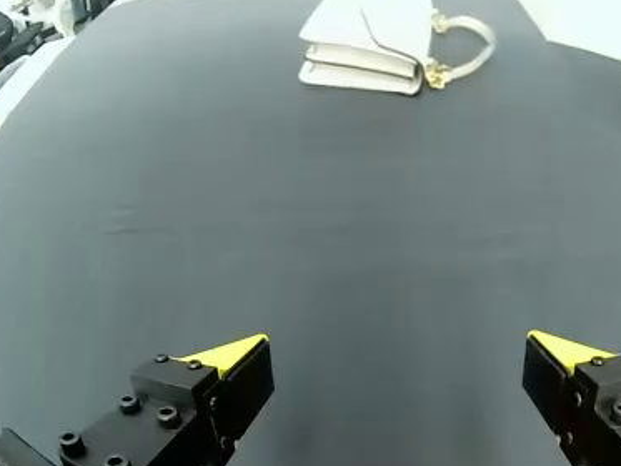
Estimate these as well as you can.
Find the distance between the bag at x=375, y=37 and the camera. Measure in mm. Roughly is fine. Answer in a sentence. The bag at x=375, y=37 sits about 323 mm away.
The spot at pixel x=218, y=203 is how far from the camera, in mm? Roughly is fine. Tell me briefly. Maybe 292 mm.
Which sits closer to the camera, the spot at pixel x=611, y=65 or the spot at pixel x=593, y=147, in this frame? Answer in a sentence. The spot at pixel x=593, y=147 is closest.
Taking depth into account, what's the distance between the spot at pixel x=611, y=65 and the spot at pixel x=218, y=203, in mm? Roughly is fine. Answer in a sentence. I'd say 624 mm.
Estimate depth: the spot at pixel x=273, y=57. Measure in mm. Roughly is fine. Answer in a sentence. That's 409 mm.
